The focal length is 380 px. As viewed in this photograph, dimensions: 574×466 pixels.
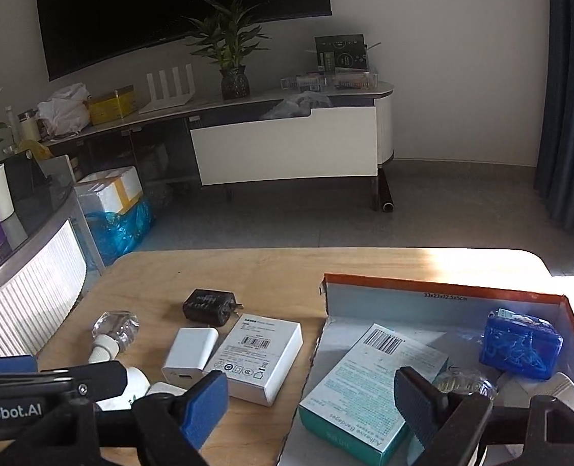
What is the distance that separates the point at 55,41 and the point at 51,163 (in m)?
0.671

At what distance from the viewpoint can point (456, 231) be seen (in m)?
1.186

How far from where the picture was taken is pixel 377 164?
1186mm

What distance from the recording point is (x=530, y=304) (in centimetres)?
27.9

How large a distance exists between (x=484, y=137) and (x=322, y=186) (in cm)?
73.6

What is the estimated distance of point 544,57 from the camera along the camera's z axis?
1.167 meters

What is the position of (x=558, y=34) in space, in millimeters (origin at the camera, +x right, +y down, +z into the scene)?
(966, -784, 995)

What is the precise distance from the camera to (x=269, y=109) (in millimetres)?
1224

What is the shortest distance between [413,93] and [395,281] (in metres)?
1.327

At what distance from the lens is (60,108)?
4.474 ft

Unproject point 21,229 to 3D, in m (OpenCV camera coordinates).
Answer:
(-0.476, -0.024, 0.561)

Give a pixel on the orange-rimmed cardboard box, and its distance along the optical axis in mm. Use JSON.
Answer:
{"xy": [441, 287], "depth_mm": 308}

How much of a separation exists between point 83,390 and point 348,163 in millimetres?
1117

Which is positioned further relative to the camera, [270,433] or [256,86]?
[256,86]

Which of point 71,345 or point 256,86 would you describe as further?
point 256,86

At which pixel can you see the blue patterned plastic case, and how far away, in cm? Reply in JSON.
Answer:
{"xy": [520, 343], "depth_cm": 21.5}

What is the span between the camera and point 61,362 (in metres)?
0.345

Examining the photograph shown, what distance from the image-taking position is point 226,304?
37.3 cm

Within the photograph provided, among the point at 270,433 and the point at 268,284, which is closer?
the point at 270,433
